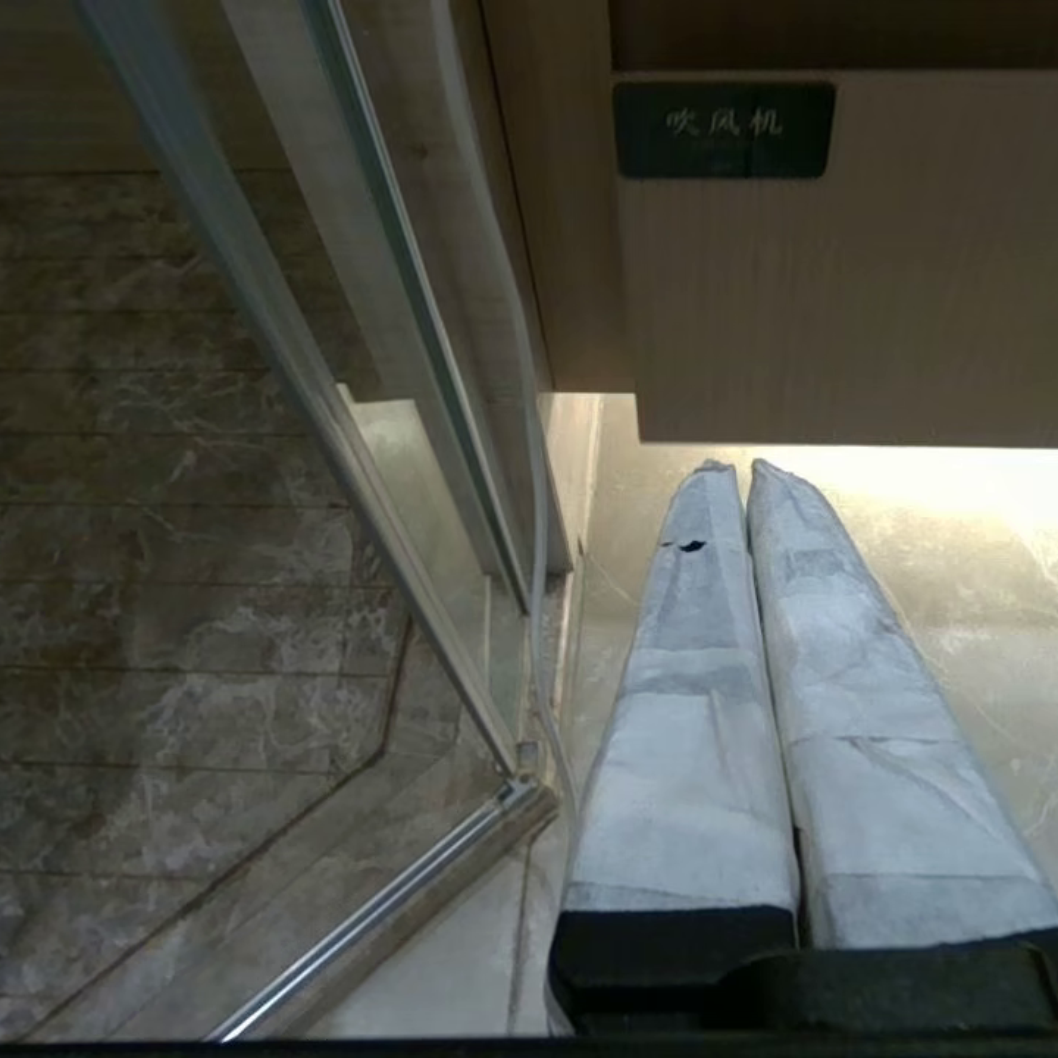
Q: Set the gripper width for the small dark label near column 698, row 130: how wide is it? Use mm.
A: 45 mm
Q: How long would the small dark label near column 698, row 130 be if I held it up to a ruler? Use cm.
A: 10.1 cm
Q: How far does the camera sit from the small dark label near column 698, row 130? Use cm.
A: 45.3 cm
